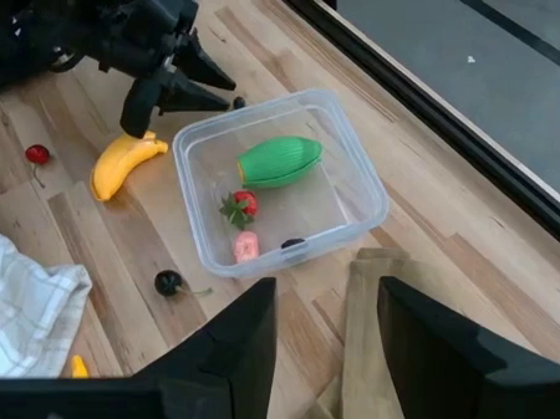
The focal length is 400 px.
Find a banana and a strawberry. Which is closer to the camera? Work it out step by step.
Banana: pixel (130, 149), depth ≈ 44.9 cm
Strawberry: pixel (240, 205), depth ≈ 39.5 cm
Comparison: 39.5 < 44.9
Closer to the camera: strawberry
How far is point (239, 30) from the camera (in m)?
0.565
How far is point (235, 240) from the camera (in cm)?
41.0
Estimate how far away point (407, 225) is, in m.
0.409
